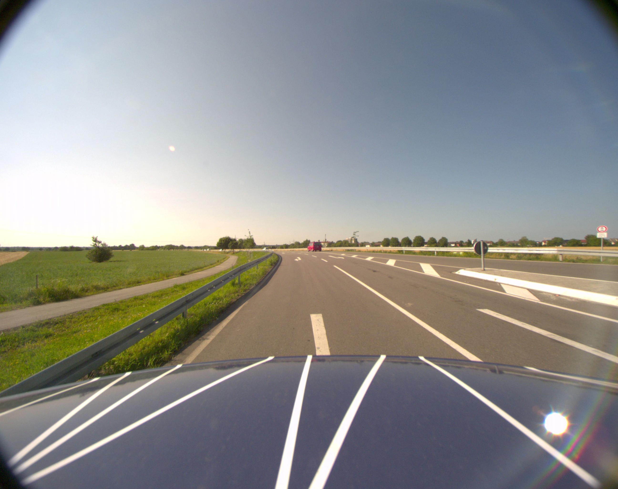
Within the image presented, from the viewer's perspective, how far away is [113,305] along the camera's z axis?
9158mm

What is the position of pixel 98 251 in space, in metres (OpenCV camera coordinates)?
(-52.25, 1.20, 53.47)

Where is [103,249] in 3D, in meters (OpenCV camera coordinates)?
(-52.34, 0.73, 54.96)

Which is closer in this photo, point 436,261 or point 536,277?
point 536,277

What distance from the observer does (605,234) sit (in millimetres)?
18906

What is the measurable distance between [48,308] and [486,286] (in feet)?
57.2

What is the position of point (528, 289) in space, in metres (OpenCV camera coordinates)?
(6.51, 1.28, 6.48)

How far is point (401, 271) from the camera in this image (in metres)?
11.4

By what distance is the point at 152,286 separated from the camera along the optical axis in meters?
15.8

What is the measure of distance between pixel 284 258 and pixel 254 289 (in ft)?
50.6

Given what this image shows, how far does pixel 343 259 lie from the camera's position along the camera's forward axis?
19.3m

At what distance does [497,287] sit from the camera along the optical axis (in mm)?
7254

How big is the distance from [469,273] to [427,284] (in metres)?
2.74

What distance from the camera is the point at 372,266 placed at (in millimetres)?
14172

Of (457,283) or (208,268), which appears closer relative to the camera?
(457,283)

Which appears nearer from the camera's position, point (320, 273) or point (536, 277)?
point (536, 277)

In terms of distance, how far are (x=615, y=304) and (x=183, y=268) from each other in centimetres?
3245

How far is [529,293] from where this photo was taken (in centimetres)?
633

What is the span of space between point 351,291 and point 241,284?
4493mm

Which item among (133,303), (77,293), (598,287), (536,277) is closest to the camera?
(598,287)

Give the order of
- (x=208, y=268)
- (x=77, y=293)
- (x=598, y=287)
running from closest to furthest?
1. (x=598, y=287)
2. (x=77, y=293)
3. (x=208, y=268)

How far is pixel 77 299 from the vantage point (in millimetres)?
11215

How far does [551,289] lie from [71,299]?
19.6 m
